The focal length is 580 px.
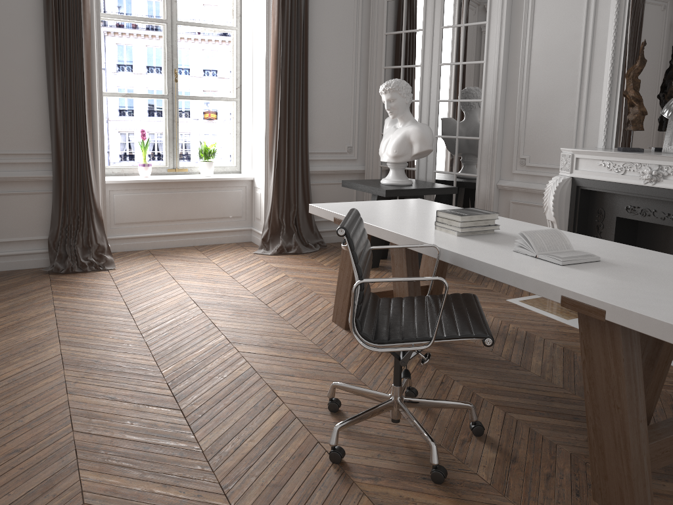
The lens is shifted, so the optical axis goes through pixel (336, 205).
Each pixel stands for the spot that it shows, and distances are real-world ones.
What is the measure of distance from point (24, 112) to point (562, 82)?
14.3 feet

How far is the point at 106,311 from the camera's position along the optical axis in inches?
153

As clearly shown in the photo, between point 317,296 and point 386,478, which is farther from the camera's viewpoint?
point 317,296

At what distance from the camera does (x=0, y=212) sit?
15.5 ft

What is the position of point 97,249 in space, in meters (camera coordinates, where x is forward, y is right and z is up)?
(4.93, -2.03, -0.38)

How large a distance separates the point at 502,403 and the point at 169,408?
1.55m

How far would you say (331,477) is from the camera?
2.15 meters

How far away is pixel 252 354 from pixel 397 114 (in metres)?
2.59

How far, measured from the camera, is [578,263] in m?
2.39

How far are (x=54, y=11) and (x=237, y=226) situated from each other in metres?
2.58

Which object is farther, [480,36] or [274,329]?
[480,36]

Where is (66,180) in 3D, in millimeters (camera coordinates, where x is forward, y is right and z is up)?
(4843, -2249, 207)

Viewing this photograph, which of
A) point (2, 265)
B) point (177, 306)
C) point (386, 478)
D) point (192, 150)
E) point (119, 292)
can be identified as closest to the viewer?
point (386, 478)

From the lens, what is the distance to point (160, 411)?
259cm

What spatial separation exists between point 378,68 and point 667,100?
2.81m

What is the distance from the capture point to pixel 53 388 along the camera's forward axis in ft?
9.12

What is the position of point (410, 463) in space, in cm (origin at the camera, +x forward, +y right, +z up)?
(225, 29, -100)

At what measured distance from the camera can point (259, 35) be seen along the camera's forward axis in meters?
5.71

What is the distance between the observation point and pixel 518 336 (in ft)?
11.9

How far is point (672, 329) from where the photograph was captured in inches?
66.6

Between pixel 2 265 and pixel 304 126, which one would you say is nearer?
pixel 2 265

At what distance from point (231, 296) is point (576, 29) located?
11.0 feet

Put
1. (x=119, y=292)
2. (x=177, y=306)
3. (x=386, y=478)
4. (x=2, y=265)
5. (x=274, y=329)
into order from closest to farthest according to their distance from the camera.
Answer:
(x=386, y=478), (x=274, y=329), (x=177, y=306), (x=119, y=292), (x=2, y=265)
